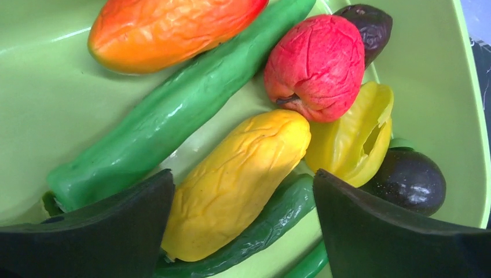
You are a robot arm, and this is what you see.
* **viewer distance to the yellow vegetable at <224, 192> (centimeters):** 13.5
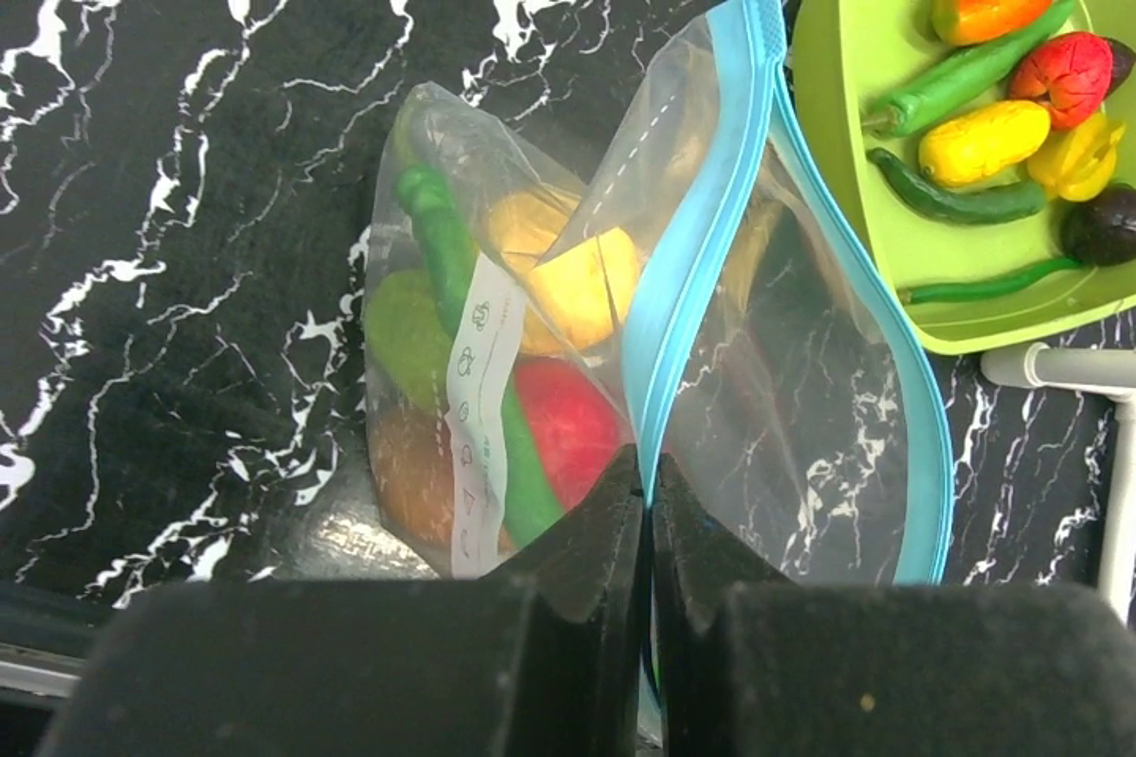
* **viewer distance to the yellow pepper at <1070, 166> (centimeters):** 51.7
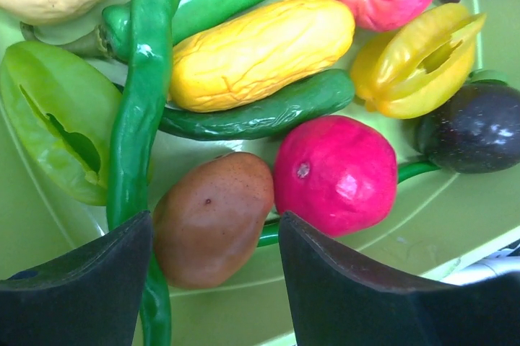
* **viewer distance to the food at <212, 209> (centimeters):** 15.9
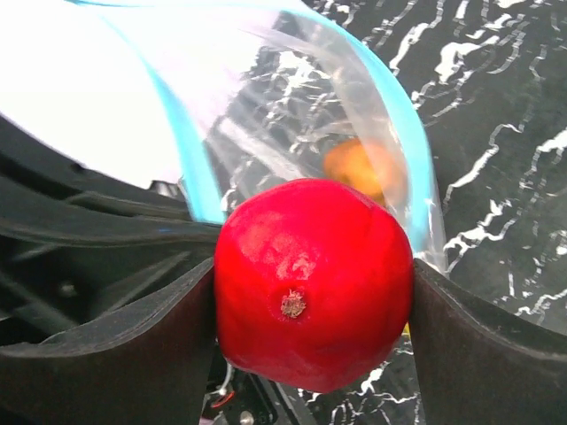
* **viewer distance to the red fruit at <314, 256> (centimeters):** 10.8
